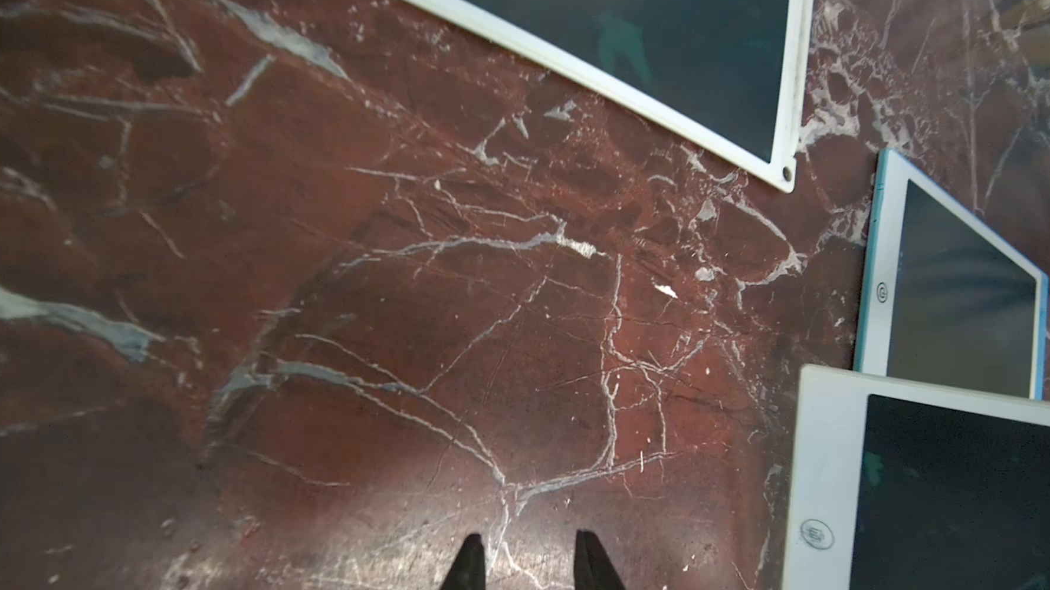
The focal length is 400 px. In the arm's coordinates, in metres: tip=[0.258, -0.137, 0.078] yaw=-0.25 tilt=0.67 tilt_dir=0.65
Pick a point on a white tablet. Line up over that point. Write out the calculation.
White tablet: at (933, 452)
Spot straight below the gripper: (455, 470)
Gap right in the picture: about 0.175 m
Gap up in the picture: about 0.003 m
Picture right, in the arm's axes = (cos(yaw), sin(yaw)) = (cos(-0.25), sin(-0.25)) = (0.969, -0.247)
Picture up, in the arm's axes = (-sin(yaw), cos(yaw)) = (0.247, 0.969)
Move = gap right * picture right + gap up * picture up = 0.175 * (0.969, -0.247) + 0.003 * (0.247, 0.969) = (0.170, -0.040) m
Goal = tip + move = (0.258, -0.137) + (0.170, -0.040) = (0.428, -0.177) m
Length of the move = sqrt(0.170^2 + (-0.040)^2) = 0.175 m
Lined up before the move (within 0.02 m)? 0.175 >= 0.02, so no
